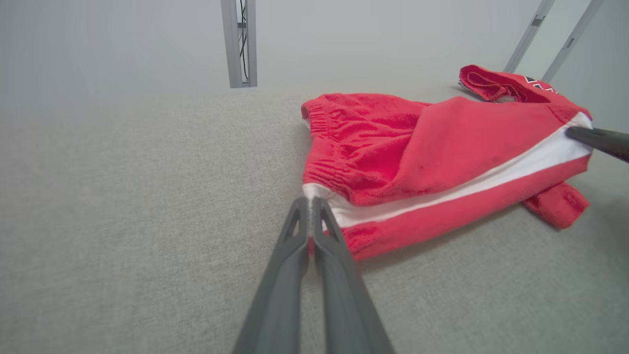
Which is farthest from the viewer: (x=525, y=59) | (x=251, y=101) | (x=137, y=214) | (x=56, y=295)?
(x=525, y=59)

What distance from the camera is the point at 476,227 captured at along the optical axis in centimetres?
18.1

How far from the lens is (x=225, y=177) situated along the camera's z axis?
0.627ft

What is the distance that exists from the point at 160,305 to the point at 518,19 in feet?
3.75

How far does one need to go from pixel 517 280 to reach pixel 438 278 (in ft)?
0.19

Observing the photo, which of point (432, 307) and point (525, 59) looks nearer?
point (432, 307)

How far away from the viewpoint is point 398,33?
66.1 centimetres

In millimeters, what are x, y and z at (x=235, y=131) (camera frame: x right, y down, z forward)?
(-79, -41, 246)

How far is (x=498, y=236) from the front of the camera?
0.582 ft

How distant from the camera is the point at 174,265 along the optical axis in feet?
0.44

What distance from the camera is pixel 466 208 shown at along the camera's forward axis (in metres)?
0.16

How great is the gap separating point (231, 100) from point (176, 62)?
30.6cm

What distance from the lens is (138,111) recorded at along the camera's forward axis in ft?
0.88

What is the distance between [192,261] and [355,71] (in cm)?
67.8

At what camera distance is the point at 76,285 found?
121 mm

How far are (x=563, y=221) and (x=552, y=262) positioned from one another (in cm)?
4.1

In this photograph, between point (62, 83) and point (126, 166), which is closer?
point (126, 166)

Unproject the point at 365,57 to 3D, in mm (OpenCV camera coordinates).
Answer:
(146, -319, 674)

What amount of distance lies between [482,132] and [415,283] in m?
0.13

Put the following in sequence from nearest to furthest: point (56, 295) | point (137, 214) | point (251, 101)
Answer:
point (56, 295)
point (137, 214)
point (251, 101)

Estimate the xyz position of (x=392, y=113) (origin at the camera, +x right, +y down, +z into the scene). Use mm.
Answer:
(78, -57, 240)

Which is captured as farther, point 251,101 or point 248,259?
point 251,101

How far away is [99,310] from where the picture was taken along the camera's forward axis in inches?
4.49
